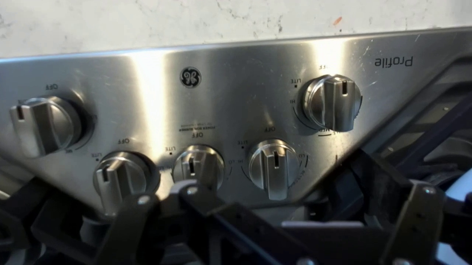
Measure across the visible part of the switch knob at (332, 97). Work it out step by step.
Real size ≈ 3.9 cm
Opposite edges: (323, 127), (340, 75)
Size in pixels = sqrt((340 - 323)^2 + (127 - 75)^2) = 55 px
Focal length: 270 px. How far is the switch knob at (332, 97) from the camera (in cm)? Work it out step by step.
Distance from the camera = focal length * real size / size in pixels = 270 * 3.9 / 55 = 19.1 cm
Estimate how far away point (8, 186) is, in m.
0.22
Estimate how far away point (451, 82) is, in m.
0.24
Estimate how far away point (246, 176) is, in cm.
24.2
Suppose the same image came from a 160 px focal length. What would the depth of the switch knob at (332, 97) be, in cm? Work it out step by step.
Distance from the camera = focal length * real size / size in pixels = 160 * 3.9 / 55 = 11.3 cm
